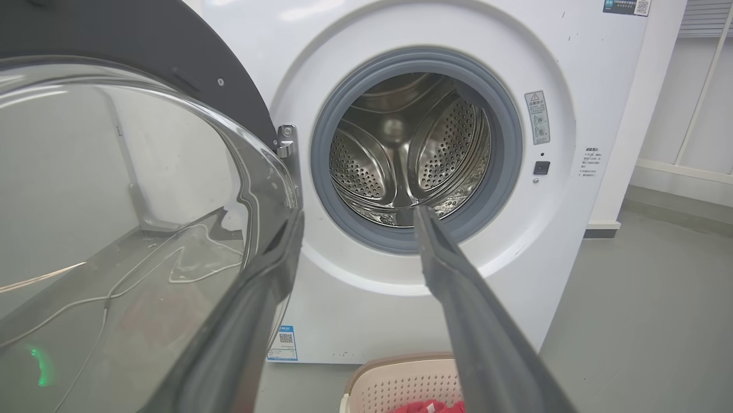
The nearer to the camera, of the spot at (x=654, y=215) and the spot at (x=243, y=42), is the spot at (x=243, y=42).
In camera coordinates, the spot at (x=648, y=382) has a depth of 0.594 metres.
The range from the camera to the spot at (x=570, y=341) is 0.710 metres.
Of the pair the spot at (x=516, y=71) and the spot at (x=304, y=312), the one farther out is the spot at (x=304, y=312).
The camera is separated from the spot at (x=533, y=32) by 0.369 metres.
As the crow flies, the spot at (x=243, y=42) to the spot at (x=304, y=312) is 0.485 metres.
